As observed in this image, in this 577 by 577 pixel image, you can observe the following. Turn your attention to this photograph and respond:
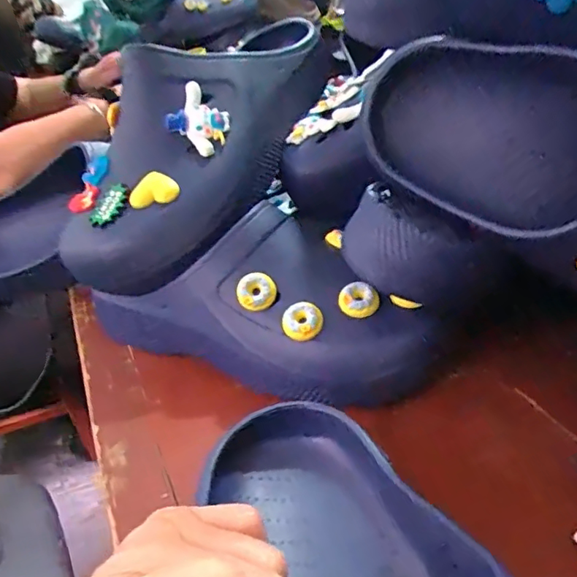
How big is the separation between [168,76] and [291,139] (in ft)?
0.33

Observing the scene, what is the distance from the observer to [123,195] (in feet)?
1.17

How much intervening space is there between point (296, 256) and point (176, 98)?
0.15 metres

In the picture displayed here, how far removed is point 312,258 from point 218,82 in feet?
0.55

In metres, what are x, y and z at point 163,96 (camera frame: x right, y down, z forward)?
(-0.090, -0.138, 0.378)

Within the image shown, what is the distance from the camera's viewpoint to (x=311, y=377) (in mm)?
328

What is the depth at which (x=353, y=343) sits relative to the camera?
0.33 m

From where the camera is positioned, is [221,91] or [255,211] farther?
[221,91]

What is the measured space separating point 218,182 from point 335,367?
150 mm

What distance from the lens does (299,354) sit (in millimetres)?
330

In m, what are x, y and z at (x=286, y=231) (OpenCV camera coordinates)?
(-0.001, -0.039, 0.358)

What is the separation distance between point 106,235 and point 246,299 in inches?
4.07

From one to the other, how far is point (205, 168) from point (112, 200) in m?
0.07

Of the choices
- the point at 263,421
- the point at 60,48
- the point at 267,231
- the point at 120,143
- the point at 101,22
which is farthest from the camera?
the point at 60,48

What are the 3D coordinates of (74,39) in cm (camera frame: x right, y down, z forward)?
(-56.1, -65.3, 138.2)

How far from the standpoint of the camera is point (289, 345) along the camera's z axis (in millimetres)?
330

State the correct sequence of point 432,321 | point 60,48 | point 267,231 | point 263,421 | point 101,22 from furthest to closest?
1. point 60,48
2. point 101,22
3. point 267,231
4. point 432,321
5. point 263,421

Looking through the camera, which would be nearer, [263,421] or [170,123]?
[263,421]

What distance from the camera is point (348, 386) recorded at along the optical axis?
32.4 cm

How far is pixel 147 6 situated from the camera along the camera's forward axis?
149.6 centimetres

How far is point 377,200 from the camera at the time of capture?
12.07 inches

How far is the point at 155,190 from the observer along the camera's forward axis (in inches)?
13.87
